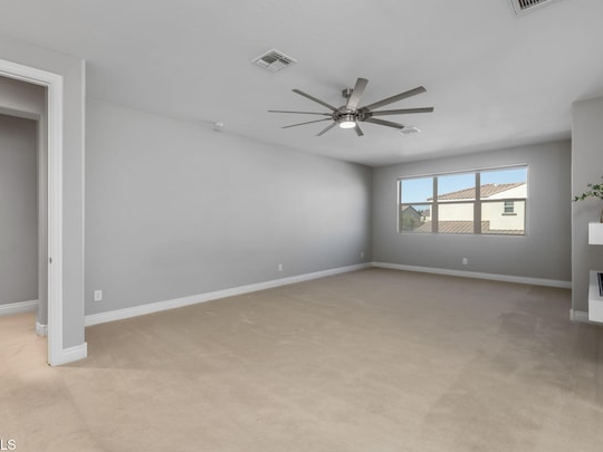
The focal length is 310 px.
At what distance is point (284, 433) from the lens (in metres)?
1.76

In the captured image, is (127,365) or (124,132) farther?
(124,132)

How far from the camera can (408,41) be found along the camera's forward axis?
8.27 ft

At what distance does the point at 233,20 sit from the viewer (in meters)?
2.22

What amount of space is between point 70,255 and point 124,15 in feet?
6.32

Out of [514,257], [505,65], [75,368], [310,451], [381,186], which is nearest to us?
[310,451]

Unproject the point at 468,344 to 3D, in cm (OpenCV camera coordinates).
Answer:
(160, 114, 308)

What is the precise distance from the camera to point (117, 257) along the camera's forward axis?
3795 millimetres

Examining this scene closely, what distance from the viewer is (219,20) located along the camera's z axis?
2223mm

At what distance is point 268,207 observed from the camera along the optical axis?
5653 millimetres

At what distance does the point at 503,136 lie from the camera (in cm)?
544

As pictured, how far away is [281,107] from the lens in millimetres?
3923

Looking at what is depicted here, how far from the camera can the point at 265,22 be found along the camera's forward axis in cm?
225

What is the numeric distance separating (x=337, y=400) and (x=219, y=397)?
2.60ft

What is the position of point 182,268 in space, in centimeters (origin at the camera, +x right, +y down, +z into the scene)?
(-170, 60, 442)

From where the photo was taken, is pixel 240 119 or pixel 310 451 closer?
pixel 310 451

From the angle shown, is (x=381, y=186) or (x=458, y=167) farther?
(x=381, y=186)

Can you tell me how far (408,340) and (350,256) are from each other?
14.8ft

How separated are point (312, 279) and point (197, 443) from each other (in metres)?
4.85

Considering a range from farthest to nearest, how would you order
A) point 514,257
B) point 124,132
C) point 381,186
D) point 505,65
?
point 381,186 > point 514,257 > point 124,132 > point 505,65

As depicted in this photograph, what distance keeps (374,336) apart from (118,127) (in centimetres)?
384

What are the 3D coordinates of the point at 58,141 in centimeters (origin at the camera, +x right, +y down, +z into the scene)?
(-201, -70, 254)

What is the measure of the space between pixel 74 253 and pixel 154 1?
2069mm
